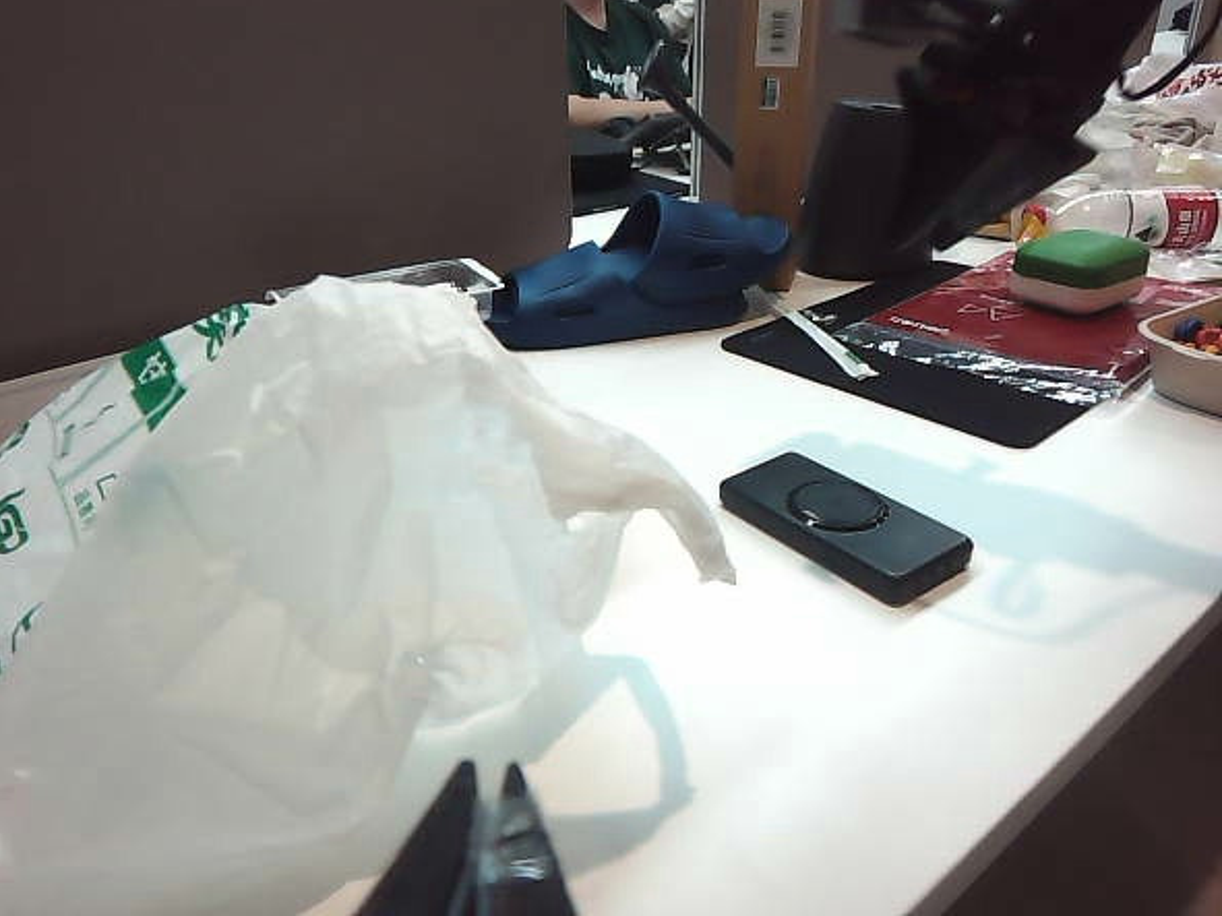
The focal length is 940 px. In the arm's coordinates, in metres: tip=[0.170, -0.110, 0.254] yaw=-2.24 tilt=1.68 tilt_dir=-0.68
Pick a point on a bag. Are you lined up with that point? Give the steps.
Bag: pixel (271, 606)
Where the gripper would land if lowered vertically: below the picture
Error right in the picture ≈ -0.107 m
Error up in the picture ≈ 0.197 m
Picture right, in the arm's axes = (cos(yaw), sin(yaw)) = (cos(-2.24), sin(-2.24)) = (-0.620, -0.784)
Picture up, in the arm's axes = (-sin(yaw), cos(yaw)) = (0.784, -0.620)
Move = error right · picture right + error up · picture up = -0.107 · (-0.620, -0.784) + 0.197 · (0.784, -0.620) = (0.221, -0.038) m
New position = tip + move = (0.170, -0.110) + (0.221, -0.038) = (0.391, -0.148) m
Length of the move = √(0.221² + (-0.038)²) = 0.224 m
Lined up (within 0.02 m)? 0.224 ≥ 0.02, so no
